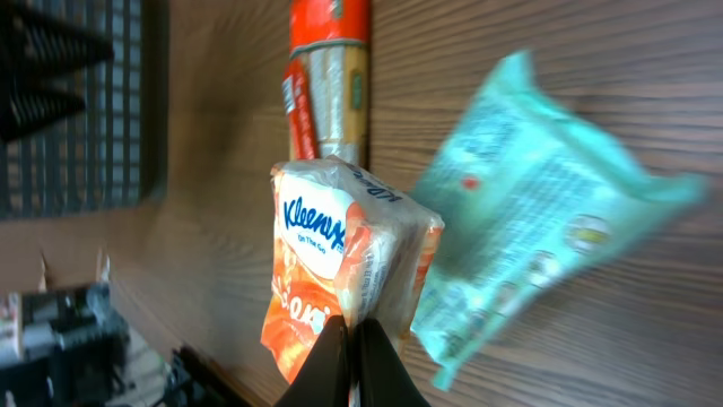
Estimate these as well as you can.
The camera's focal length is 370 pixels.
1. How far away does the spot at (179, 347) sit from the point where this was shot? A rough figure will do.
Close to 59 cm.
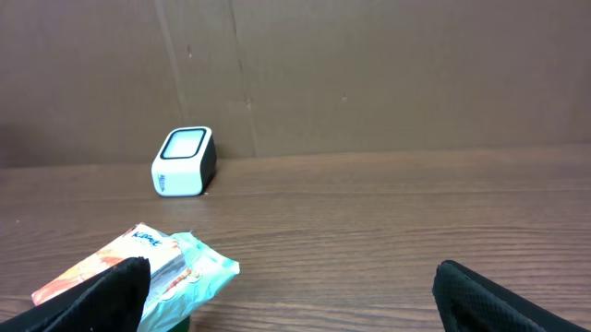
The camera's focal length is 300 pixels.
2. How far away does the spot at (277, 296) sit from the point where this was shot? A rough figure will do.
Close to 31 cm.
